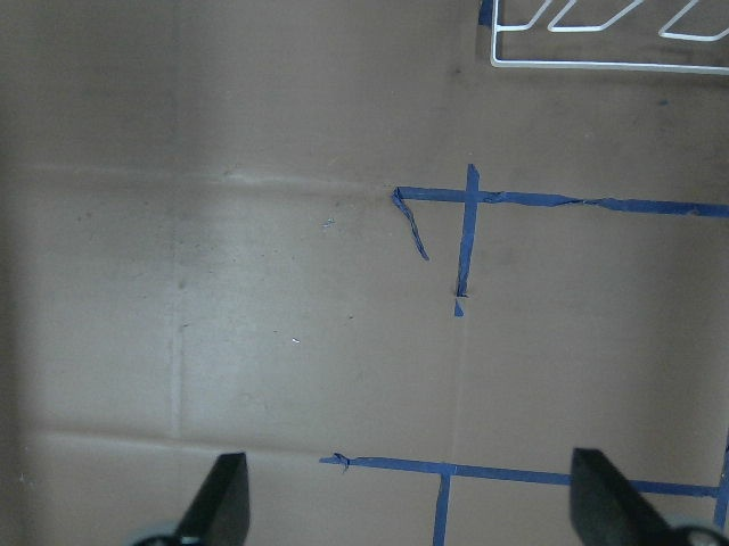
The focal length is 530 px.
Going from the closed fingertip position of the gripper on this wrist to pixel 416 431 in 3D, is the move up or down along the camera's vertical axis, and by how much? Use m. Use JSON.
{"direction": "down", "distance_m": 0.084}

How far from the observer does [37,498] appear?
509 millimetres

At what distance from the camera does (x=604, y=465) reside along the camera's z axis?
0.435 ft

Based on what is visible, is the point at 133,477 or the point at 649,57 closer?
the point at 649,57

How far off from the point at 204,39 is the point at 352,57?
12.4 cm

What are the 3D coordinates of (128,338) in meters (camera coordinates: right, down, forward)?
(-0.216, 0.059, 0.479)

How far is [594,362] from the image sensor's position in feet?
1.483

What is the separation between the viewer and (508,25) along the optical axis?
1.375ft

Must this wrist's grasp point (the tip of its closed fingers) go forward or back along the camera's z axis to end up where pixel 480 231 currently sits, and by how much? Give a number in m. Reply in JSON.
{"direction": "forward", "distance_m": 0.284}

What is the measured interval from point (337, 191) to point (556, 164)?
0.594ft

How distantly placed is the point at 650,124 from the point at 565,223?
102 millimetres

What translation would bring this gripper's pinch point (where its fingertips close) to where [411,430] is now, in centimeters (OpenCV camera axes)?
(2.8, 8.3, 31.2)

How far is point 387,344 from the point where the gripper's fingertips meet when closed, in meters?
0.303

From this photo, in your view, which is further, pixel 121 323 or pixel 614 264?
pixel 121 323

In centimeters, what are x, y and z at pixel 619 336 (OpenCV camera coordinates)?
(21.3, 5.3, 44.7)

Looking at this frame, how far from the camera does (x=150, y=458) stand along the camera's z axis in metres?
0.494

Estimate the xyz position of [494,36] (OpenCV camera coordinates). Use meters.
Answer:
(0.102, -0.188, 0.420)

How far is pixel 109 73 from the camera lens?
17.65 inches

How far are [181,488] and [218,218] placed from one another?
0.840 feet

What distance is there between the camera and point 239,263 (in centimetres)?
46.3

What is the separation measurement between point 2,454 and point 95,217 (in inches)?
9.92

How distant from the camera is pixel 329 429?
18.80 inches

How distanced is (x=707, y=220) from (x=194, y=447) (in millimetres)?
486

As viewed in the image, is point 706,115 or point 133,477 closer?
point 706,115

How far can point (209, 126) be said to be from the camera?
1.472 ft
